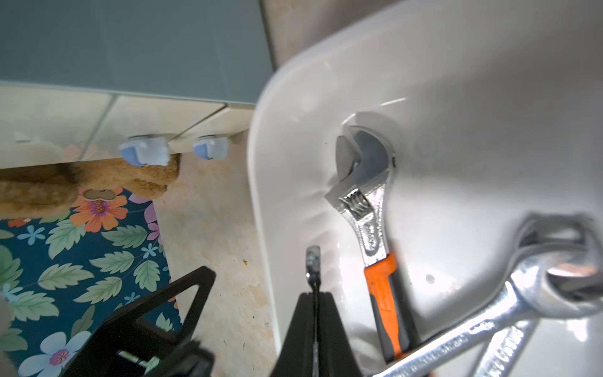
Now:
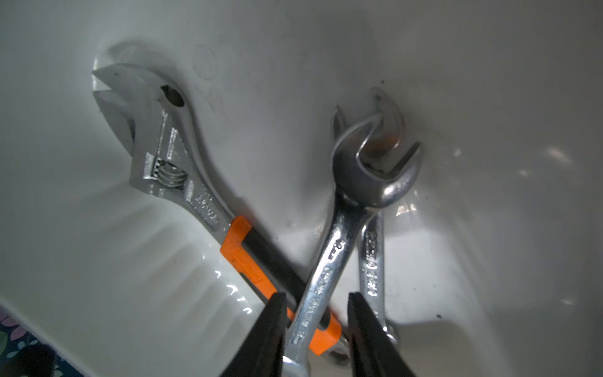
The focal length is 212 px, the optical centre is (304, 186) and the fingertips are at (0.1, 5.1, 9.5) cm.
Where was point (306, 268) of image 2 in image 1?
[425, 320]
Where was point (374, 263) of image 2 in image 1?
[506, 355]
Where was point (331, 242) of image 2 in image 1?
[478, 317]
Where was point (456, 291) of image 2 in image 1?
out of view
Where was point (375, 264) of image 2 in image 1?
[507, 357]
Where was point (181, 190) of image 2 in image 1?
[357, 215]
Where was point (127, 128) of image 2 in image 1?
[349, 165]
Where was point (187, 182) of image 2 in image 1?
[366, 213]
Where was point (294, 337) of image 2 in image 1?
[395, 372]
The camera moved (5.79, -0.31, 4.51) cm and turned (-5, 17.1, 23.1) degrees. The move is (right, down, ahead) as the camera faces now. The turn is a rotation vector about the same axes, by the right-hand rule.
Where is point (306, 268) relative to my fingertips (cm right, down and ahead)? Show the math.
Match in image 1: (425, 320)
Lens distortion: small
Without the rotation = (425, 320) rotated by (5, -17.1, -23.1) degrees = (381, 244)
Shift in x = 381 − 306 = 75 px
Pixels from centre = 381 − 304 = 77 px
Depth = (focal length × move right − pixels from centre × move ahead) / shift = (212 × 5.79 − 77 × 4.51) / 75 = (1227.48 − 347.27) / 75 = 880.21 / 75 = 11.7 cm
Right of the camera ≈ 0.1 cm
Down from the camera ≈ 4.3 cm
From the fingertips = (right, down, depth) − fingertips = (0.1, 4.3, 11.7) − (0.1, 5.1, 9.5) = (0.0, -0.8, 2.2) cm
Is that point where the fingertips would close? no
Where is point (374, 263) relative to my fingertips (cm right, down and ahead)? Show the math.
Match in image 1: (506, 355)
Lens distortion: small
Without the rotation = (506, 355) rotated by (5, -17.1, -23.1) degrees = (437, 238)
Shift in x = 437 − 374 = 63 px
Pixels from centre = 437 − 304 = 133 px
Depth = (focal length × move right − pixels from centre × move ahead) / shift = (212 × 5.79 − 133 × 4.51) / 63 = (1227.48 − 599.83) / 63 = 627.65 / 63 = 10.0 cm
Right of the camera ≈ 3.3 cm
Down from the camera ≈ 3.4 cm
From the fingertips = (right, down, depth) − fingertips = (3.3, 3.4, 10.0) − (0.1, 5.1, 9.5) = (3.2, -1.7, 0.5) cm
Is that point where the fingertips would close? maybe
